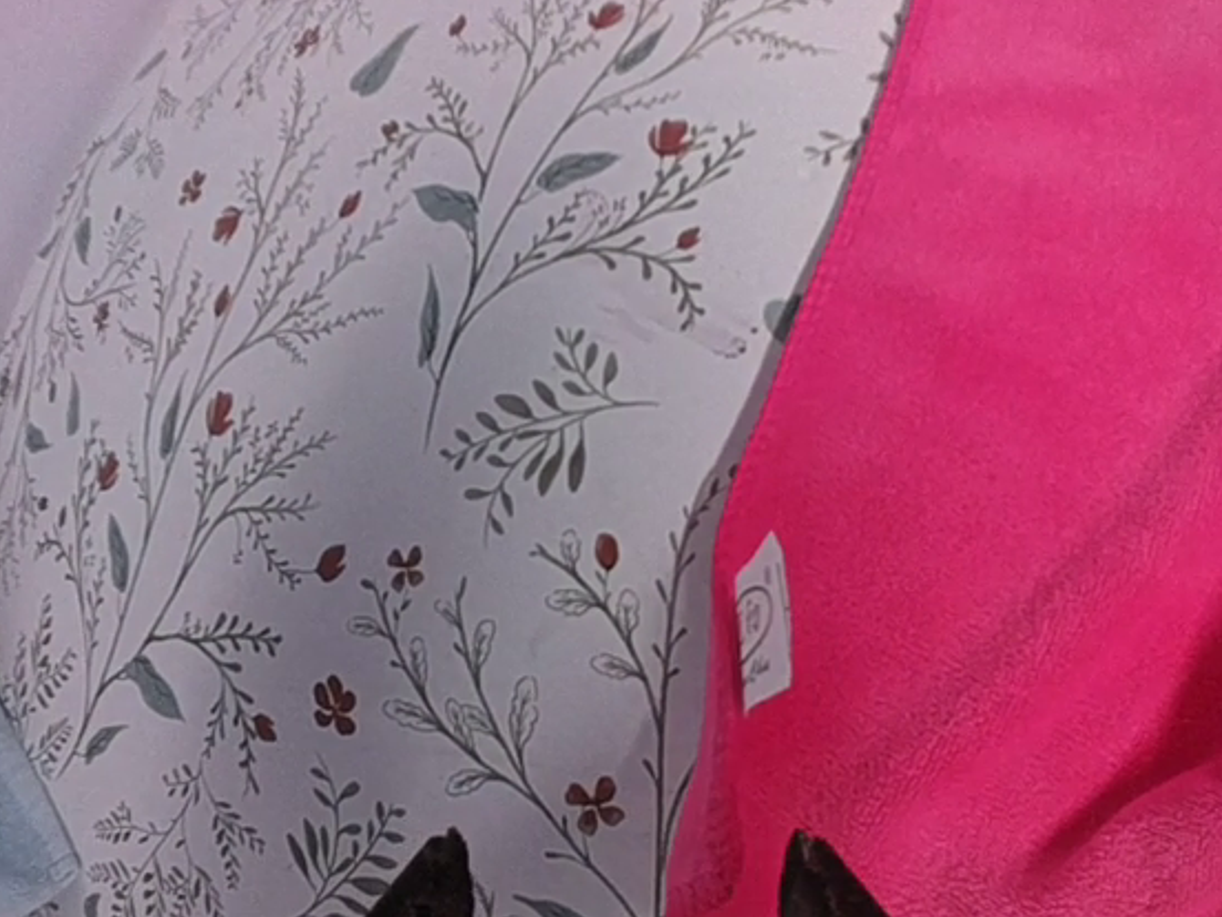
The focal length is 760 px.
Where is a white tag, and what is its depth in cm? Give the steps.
Location: (760, 588)
Edges: (760, 548), (768, 699)
Apparent span = sqrt((768 - 760)^2 + (699 - 548)^2) = 151 px
Real span ≈ 3.1 cm
Depth = focal length * real span / apparent span = 760 * 3.1 / 151 = 15.6 cm
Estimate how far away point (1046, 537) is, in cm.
13.2
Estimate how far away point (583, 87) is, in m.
0.19
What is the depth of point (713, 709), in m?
0.15
